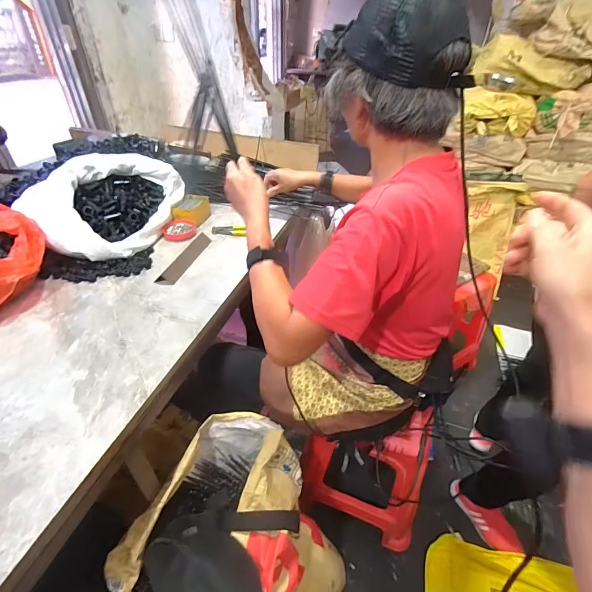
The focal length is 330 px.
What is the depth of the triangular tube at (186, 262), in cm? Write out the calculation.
Edge pixels: (207, 236), (162, 284)
Real size ≈ 17.4 cm
Apparent size = sqrt((207 - 162)^2 + (284 - 236)^2) = 66 px
Depth = focal length * real size / apparent size = 330 * 17.4 / 66 = 87.0 cm
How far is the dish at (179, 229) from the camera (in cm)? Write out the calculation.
Edge pixels: (162, 231), (196, 231)
Real size ≈ 10.1 cm
Apparent size = 196 - 162 = 34 px
Depth = focal length * real size / apparent size = 330 * 10.1 / 34 = 98.0 cm
